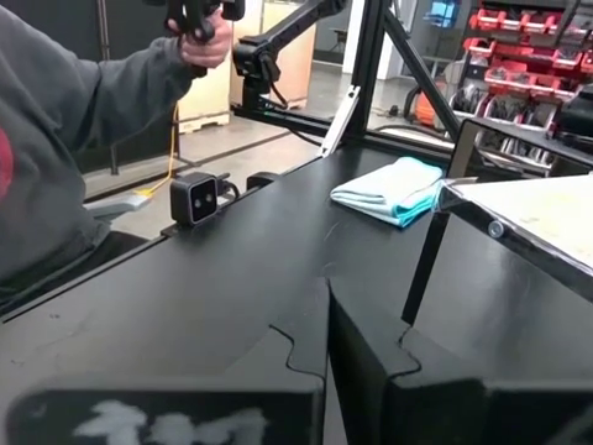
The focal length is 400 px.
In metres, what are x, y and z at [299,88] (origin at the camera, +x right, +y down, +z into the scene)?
(0.024, -1.187, 3.537)

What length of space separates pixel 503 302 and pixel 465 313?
0.049 meters

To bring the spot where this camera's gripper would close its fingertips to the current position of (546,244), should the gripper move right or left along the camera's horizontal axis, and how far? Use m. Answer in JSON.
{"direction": "right", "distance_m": 0.093}

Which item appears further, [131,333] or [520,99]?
[520,99]

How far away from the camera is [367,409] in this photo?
2.61 inches

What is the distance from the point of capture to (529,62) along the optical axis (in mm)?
2059

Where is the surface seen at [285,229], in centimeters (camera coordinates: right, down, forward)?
(-1.2, 0.8, 44.7)

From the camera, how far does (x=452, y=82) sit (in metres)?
2.281

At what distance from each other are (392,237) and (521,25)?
2060mm

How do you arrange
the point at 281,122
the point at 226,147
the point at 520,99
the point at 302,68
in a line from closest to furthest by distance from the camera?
1. the point at 281,122
2. the point at 520,99
3. the point at 226,147
4. the point at 302,68

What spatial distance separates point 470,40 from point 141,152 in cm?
206.6

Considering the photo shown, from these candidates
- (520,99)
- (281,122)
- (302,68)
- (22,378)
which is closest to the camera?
(22,378)

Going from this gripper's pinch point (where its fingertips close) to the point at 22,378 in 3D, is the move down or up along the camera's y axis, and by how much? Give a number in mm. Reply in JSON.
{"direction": "down", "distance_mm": 78}

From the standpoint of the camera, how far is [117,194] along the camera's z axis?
87.50 inches

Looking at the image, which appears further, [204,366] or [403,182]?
[403,182]

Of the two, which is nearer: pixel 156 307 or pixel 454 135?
pixel 156 307

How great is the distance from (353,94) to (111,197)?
72.45 inches

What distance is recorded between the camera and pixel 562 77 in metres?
2.008

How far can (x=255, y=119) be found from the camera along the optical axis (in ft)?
2.878

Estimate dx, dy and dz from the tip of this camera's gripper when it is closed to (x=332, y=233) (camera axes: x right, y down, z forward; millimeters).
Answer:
(33, -7, 342)

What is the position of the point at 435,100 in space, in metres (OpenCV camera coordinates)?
(0.238, -0.209, 0.691)

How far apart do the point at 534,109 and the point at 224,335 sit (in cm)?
228.8

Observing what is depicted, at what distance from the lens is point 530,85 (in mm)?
2057

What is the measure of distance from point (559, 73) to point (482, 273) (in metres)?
2.110

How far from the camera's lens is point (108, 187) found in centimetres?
228.4

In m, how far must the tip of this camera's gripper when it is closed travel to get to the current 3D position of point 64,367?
0.224

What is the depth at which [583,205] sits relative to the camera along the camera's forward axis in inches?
7.79
